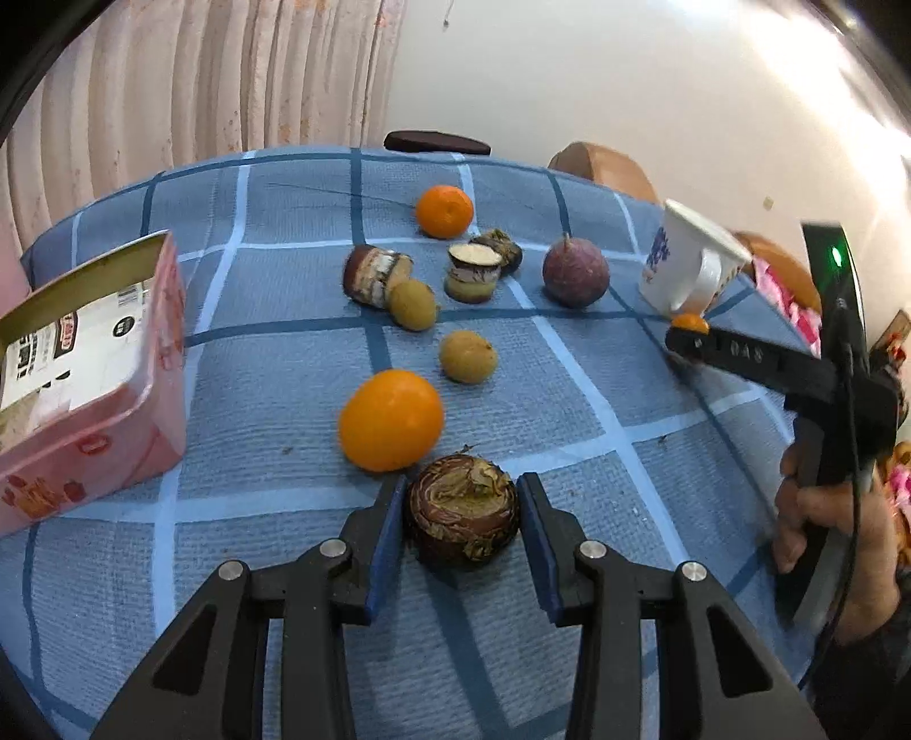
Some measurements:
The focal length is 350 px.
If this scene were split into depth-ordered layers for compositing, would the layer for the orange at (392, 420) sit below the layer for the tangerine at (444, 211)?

no

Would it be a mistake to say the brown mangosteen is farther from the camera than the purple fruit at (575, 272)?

yes

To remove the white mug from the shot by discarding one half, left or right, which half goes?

right

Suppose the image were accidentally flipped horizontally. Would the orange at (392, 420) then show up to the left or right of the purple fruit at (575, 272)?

right

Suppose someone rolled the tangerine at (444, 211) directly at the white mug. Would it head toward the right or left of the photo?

right

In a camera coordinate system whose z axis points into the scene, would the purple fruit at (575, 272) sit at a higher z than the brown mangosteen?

yes

